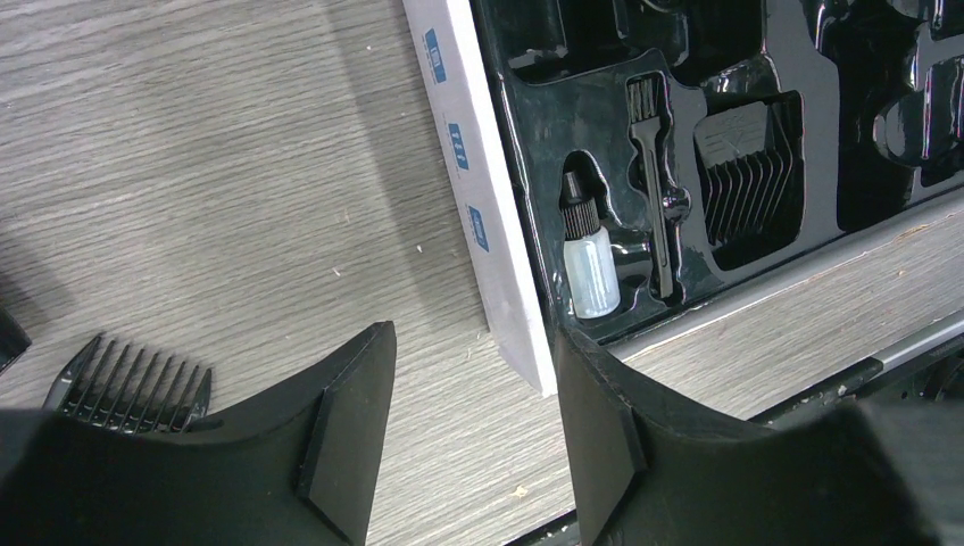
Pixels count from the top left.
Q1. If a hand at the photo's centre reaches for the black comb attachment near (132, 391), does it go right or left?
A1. left

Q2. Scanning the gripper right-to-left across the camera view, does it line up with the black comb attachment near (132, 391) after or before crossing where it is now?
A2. after

